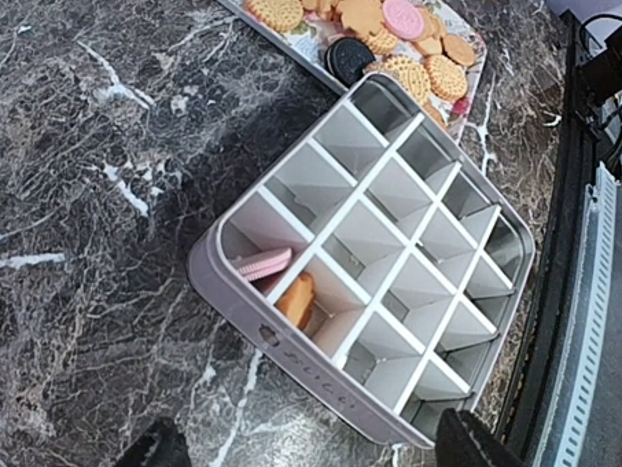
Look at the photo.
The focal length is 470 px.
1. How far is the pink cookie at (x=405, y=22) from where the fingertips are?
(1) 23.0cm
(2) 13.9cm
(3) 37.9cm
(3)
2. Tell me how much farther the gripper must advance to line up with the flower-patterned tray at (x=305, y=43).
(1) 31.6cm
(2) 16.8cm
(1)
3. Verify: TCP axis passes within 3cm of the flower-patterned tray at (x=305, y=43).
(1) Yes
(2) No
(2)
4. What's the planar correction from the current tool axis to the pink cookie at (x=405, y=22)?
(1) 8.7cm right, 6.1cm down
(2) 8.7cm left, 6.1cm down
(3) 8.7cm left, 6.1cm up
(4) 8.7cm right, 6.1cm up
(4)
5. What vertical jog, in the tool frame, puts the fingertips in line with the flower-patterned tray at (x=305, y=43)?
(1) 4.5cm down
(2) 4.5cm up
(2)
